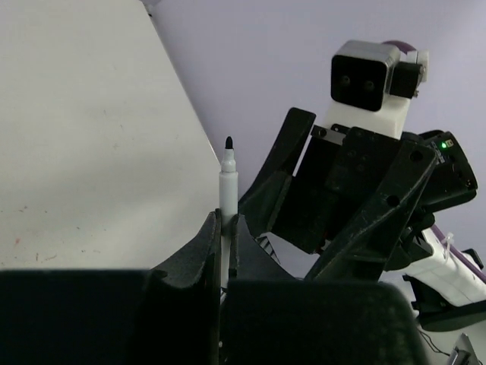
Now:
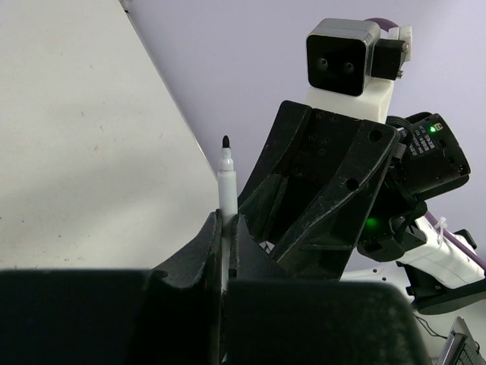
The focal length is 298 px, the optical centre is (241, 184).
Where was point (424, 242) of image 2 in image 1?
[430, 255]
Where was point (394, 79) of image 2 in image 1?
[410, 98]
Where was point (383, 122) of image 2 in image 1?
[399, 136]
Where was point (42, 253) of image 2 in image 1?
[61, 243]
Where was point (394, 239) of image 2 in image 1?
[401, 248]
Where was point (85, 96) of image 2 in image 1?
[108, 95]
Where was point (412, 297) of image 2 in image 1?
[417, 312]
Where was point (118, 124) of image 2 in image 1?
[137, 123]
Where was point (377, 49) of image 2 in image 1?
[396, 71]
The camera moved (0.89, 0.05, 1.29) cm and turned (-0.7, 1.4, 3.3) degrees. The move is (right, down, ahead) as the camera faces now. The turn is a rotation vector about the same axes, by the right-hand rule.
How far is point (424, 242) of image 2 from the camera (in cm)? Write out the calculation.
Match in image 1: (430, 255)
Lens distortion: small
Corrected for the turn = (430, 255) rotated by (0.7, -1.4, -3.3) degrees = (423, 240)
Shift in y = 240 - 242 = -2 px, too small to triangulate
Estimated depth ≈ 31.8 cm
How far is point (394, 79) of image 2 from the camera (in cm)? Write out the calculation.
Match in image 1: (410, 98)
Lens distortion: small
Corrected for the turn = (410, 98) rotated by (0.7, -1.4, -3.3) degrees = (396, 86)
Shift in y = 86 - 79 = 7 px, too small to triangulate
Estimated depth ≈ 19.1 cm
